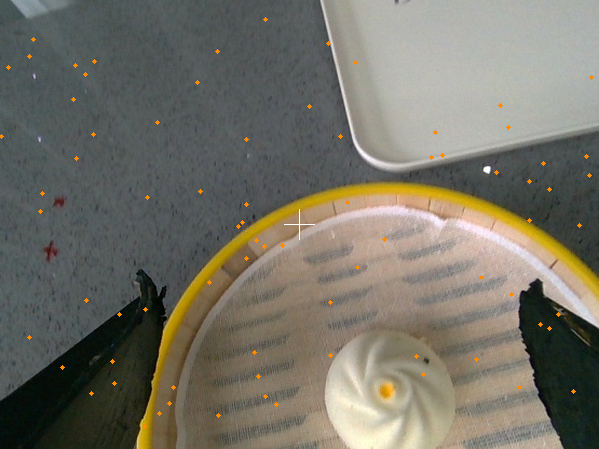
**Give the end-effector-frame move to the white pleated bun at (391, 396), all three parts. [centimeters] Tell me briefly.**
It needs 3.1 centimetres to the right, 8.6 centimetres down and 4.0 centimetres forward.

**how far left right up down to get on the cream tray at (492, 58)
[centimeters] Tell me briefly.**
14.7 centimetres to the right and 0.7 centimetres up.

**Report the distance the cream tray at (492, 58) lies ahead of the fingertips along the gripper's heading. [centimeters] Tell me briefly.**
Looks like 28.0 centimetres.

